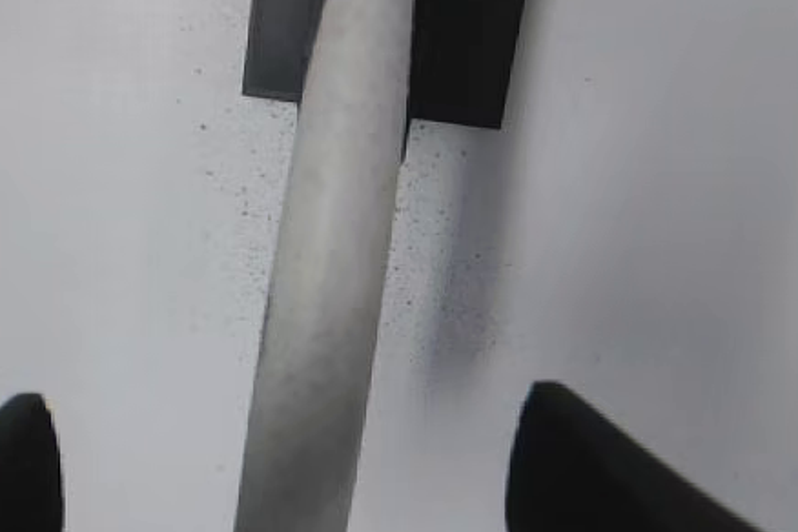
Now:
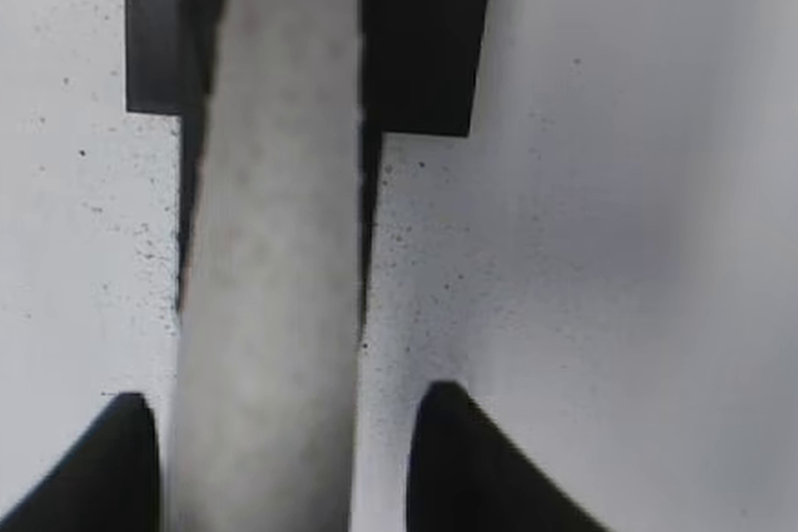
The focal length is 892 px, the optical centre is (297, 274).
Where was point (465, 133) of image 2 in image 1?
[498, 126]
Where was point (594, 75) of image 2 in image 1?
[601, 90]
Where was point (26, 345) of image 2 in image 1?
[139, 281]
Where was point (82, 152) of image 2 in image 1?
[203, 126]
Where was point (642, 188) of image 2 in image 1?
[638, 184]
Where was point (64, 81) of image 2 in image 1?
[197, 70]
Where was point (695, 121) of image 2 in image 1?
[680, 132]
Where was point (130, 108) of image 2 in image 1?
[244, 92]
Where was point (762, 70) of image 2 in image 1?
[733, 94]
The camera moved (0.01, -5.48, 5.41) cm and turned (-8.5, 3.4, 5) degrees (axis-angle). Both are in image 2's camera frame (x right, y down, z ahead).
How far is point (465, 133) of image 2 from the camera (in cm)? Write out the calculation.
In image 1: (498, 126)
Lens distortion: small
With the camera's turn undone = (498, 126) rotated by (8.5, -3.4, -5) degrees = (430, -27)
Shift in y = -27 - 133 = -160 px
Pixels from centre = -27 - 274 = -301 px
Depth = (focal length * move down - pixels from centre * move ahead) / shift = (892 * (-5.48) - (-301) * 5.41) / (-160) = (-4888.16 - (-1628.41)) / (-160) = -3259.75 / (-160) = 20.4 cm
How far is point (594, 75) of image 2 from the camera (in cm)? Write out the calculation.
In image 1: (601, 90)
Lens distortion: small
With the camera's turn undone = (601, 90) rotated by (8.5, -3.4, -5) degrees = (532, -73)
Shift in y = -73 - 75 = -148 px
Pixels from centre = -73 - 274 = -347 px
Depth = (focal length * move down - pixels from centre * move ahead) / shift = (892 * (-5.48) - (-347) * 5.41) / (-148) = (-4888.16 - (-1877.27)) / (-148) = -3010.89 / (-148) = 20.3 cm
